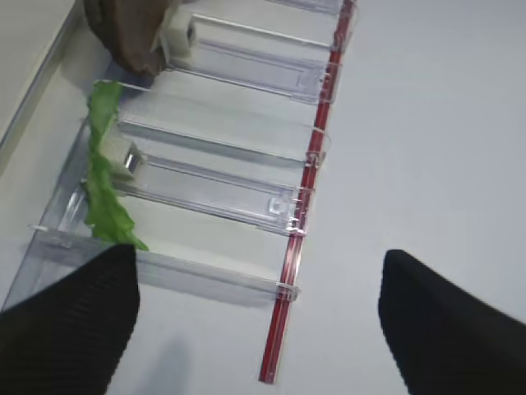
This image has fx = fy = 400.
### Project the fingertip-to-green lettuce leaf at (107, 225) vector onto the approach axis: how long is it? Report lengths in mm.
130

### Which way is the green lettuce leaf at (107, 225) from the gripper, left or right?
left

